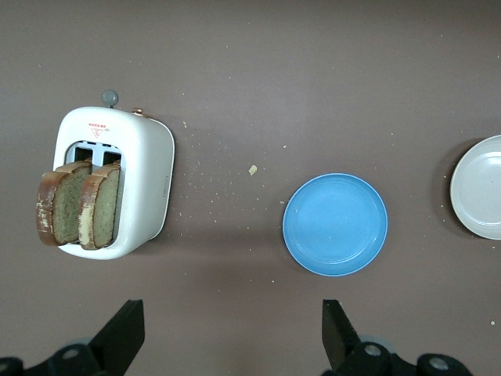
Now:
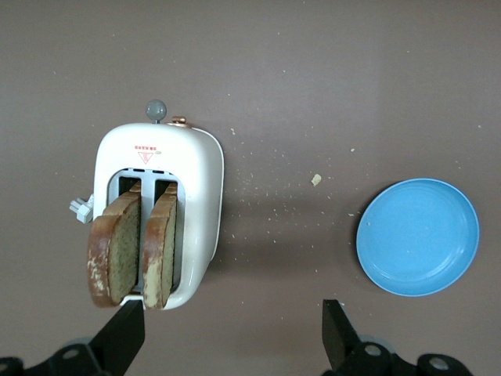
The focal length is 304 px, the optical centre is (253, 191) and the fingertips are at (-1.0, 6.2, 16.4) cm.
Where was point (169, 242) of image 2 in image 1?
[108, 199]
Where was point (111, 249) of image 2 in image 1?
[57, 196]
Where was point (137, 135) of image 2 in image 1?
[91, 115]
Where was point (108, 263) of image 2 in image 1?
[53, 206]
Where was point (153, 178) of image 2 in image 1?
[102, 150]
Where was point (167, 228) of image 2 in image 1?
[103, 185]
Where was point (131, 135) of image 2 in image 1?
[86, 114]
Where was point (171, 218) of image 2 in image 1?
[109, 179]
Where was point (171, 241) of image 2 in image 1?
[112, 200]
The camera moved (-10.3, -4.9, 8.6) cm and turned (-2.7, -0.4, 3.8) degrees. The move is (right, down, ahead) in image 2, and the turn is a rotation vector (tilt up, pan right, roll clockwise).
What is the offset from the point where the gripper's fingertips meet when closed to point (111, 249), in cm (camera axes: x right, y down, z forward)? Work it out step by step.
Match in image 1: (57, 196)
Lens distortion: small
Corrected for the turn = (57, 196) rotated by (2.7, 0.4, -3.8) degrees = (60, 195)
Disparity in y = 195 - 249 = -54 px
Pixels from centre = 195 - 191 = 4 px
Depth = (focal length * move down - pixels from centre * move ahead) / disparity = (304 * (-4.9) - 4 * 8.6) / (-54) = (-1489.6 - 34.4) / (-54) = -1524 / (-54) = 28.2 cm
Right of the camera = (x - centre x) * depth / focal length = (111 - 253) * 28.2 / 304 = -13.2 cm
Down from the camera = (y - centre y) * depth / focal length = (249 - 191) * 28.2 / 304 = 5.4 cm
From the fingertips = (right, down, depth) - fingertips = (-13.2, 5.4, 28.2) - (-1.0, 6.2, 16.4) = (-12.2, -0.8, 11.8) cm
If I closed now, would that point be between the fingertips? no
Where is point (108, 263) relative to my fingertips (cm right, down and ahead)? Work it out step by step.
Match in image 1: (53, 206)
Lens distortion: small
Corrected for the turn = (53, 206) rotated by (2.7, 0.4, -3.8) degrees = (57, 205)
Disparity in y = 205 - 263 = -58 px
Pixels from centre = 205 - 191 = 14 px
Depth = (focal length * move down - pixels from centre * move ahead) / disparity = (304 * (-4.9) - 14 * 8.6) / (-58) = (-1489.6 - 120.4) / (-58) = -1610 / (-58) = 27.8 cm
Right of the camera = (x - centre x) * depth / focal length = (108 - 253) * 27.8 / 304 = -13.3 cm
Down from the camera = (y - centre y) * depth / focal length = (263 - 191) * 27.8 / 304 = 6.6 cm
From the fingertips = (right, down, depth) - fingertips = (-13.3, 6.6, 27.8) - (-1.0, 6.2, 16.4) = (-12.3, 0.4, 11.4) cm
If I closed now, would that point be between the fingertips? no
